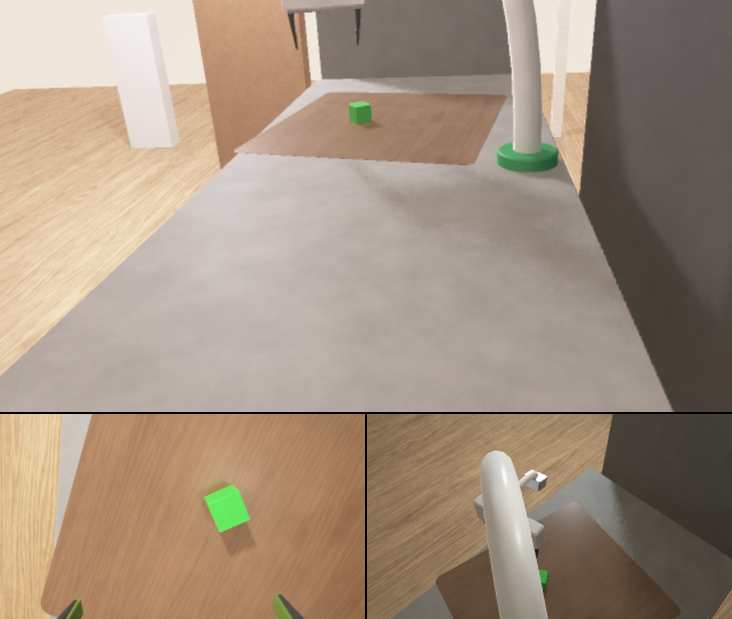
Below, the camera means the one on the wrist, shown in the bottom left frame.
Depth reading at the block at pixel (227, 508) (centimeters)? Roughly is fine. Reply in plain English.
Answer: 24 cm, roughly.
I want to know how far the surface at (85, 445) is from the camera. Measure in centimeters. Roughly is fine. Reply in plain English.
Answer: Estimated at 25 cm.
what is distance of the surface at (359, 565) to the camera
Measure in centimeters. Roughly is fine. Reply in plain English.
Answer: 30 cm from the camera.
What's the depth to the surface at (254, 605) (centimeters)? Roughly is fine. Reply in plain English.
Answer: Approximately 32 cm.
Tell me which of the surface at (303, 417) and the surface at (100, 595) sits nearer to the lens. Reply in plain English.
Answer: The surface at (303, 417) is closer to the camera.
Give me the depth of the surface at (176, 550). Measure in centimeters. Roughly is fine. Reply in plain English.
Answer: Its depth is about 29 cm.
Quick check: how far is the block at pixel (227, 508) from the surface at (254, 605) (centimeters)? Roughly is fine. Reply in plain English.
Answer: Straight line: 16 cm.
